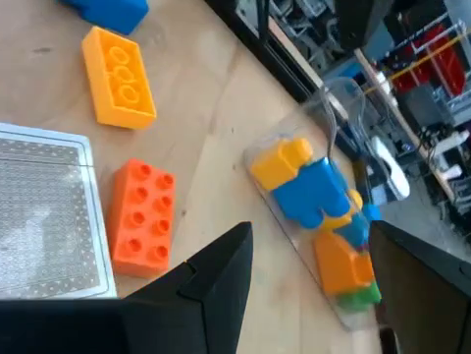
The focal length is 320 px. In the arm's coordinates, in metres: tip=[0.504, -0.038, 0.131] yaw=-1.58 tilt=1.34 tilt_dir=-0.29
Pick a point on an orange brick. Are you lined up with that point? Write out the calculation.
Orange brick: at (138, 225)
Where the gripper would land if lowered vertically: (117, 329)
Error right in the image ≈ -0.020 m (measured parallel to the ground, though from here the point appears right of the landing spot)
Error up in the image ≈ 0.043 m
Image right, in the arm's axes = (cos(yaw), sin(yaw)) = (cos(-1.58), sin(-1.58)) = (-0.009, -1.000)
Image up, in the arm's axes = (-sin(yaw), cos(yaw)) = (1.000, -0.009)
Move = error right × image right + error up × image up = -0.020 × (-0.009, -1.000) + 0.043 × (1.000, -0.009) = (0.043, 0.020) m
New position = tip + move = (0.504, -0.038) + (0.043, 0.020) = (0.547, -0.018) m
Length of the move = √(0.043² + 0.020²) = 0.047 m
Lined up (within 0.02 m)? 0.047 ≥ 0.02, so no
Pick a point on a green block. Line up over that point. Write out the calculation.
Green block: at (354, 301)
Where the gripper would land if lowered vertically: (117, 329)
Error right in the image ≈ 0.220 m
Error up in the image ≈ 0.095 m
Image right, in the arm's axes = (cos(yaw), sin(yaw)) = (cos(-1.58), sin(-1.58)) = (-0.009, -1.000)
Image up, in the arm's axes = (-sin(yaw), cos(yaw)) = (1.000, -0.009)
Move = error right × image right + error up × image up = 0.220 × (-0.009, -1.000) + 0.095 × (1.000, -0.009) = (0.093, -0.221) m
New position = tip + move = (0.504, -0.038) + (0.093, -0.221) = (0.597, -0.259) m
Length of the move = √(0.093² + (-0.221)²) = 0.240 m
Lined up to begin with (within 0.02 m)? 0.240 ≥ 0.02, so no
